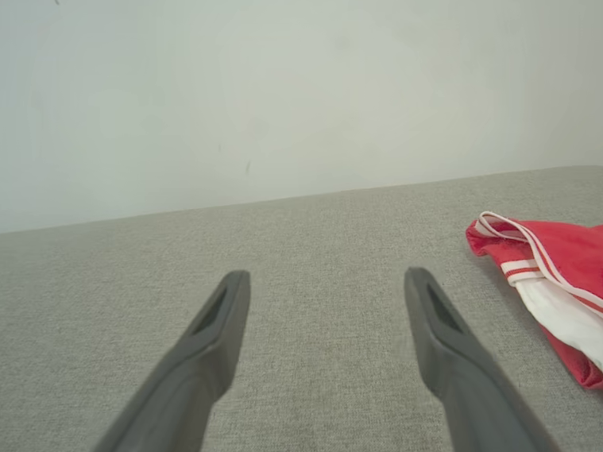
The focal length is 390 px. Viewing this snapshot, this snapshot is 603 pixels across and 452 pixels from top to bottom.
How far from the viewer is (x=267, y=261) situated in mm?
317

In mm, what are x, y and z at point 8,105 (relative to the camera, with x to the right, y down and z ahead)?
(-411, -168, 599)

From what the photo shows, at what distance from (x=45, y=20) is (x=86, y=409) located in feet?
1.763

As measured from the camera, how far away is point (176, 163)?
61.2 centimetres

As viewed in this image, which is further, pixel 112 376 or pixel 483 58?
pixel 483 58

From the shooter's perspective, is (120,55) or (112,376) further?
(120,55)

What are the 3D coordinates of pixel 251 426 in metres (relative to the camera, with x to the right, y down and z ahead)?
(-0.025, 0.100, 0.186)

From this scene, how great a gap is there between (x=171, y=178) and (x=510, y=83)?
50.5 cm

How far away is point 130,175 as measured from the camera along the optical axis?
24.59 inches

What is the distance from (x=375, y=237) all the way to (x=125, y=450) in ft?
0.913

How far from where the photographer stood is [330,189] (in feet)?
1.996

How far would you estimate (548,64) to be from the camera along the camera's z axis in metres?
0.506

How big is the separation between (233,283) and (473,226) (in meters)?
0.204

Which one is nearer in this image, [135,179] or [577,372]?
[577,372]

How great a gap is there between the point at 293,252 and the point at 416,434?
183 millimetres

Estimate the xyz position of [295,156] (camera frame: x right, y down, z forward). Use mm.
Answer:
(-6, -102, 591)

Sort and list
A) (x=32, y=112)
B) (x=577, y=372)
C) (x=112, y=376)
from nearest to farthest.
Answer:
(x=577, y=372) → (x=112, y=376) → (x=32, y=112)

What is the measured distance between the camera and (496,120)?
541mm

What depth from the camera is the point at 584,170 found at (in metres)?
0.424

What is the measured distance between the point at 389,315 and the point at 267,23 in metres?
0.438

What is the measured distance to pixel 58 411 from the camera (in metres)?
0.217

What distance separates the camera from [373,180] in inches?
23.36

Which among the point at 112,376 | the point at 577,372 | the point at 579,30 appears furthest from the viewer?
the point at 579,30
